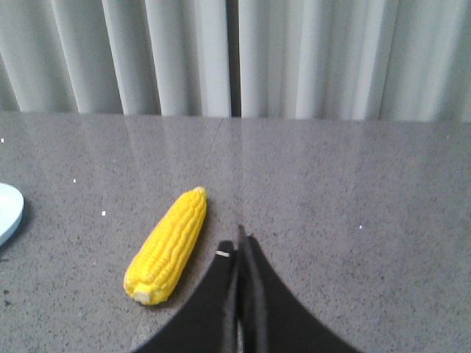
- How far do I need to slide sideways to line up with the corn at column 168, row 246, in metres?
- I'd say 0.071 m to the left.
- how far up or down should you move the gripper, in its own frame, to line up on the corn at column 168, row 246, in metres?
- You'd move 0.133 m down.
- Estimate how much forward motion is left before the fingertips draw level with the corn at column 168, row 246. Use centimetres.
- 21.9 cm ahead.
